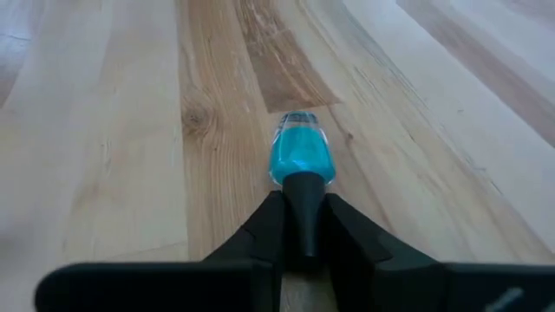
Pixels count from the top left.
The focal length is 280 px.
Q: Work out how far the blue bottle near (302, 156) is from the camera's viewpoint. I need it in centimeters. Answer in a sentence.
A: From the viewpoint of this photo, the blue bottle near (302, 156) is 9.8 cm away.
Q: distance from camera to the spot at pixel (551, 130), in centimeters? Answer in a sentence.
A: The spot at pixel (551, 130) has a depth from the camera of 12.8 cm.
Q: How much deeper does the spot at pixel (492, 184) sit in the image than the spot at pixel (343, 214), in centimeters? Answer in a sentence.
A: From the viewpoint, the spot at pixel (492, 184) is farther than the spot at pixel (343, 214) by approximately 2.7 cm.
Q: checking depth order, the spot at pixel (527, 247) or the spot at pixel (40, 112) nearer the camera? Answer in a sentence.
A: Between the spot at pixel (527, 247) and the spot at pixel (40, 112), the lens is nearest to the spot at pixel (527, 247).
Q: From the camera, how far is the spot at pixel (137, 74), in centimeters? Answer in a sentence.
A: In this image, the depth of the spot at pixel (137, 74) is roughly 14.8 cm.
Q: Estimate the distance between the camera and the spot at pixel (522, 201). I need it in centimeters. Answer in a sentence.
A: The spot at pixel (522, 201) has a depth from the camera of 10.7 cm.
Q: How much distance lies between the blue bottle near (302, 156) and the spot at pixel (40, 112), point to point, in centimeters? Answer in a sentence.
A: The vector from the blue bottle near (302, 156) to the spot at pixel (40, 112) has a length of 12.7 cm.
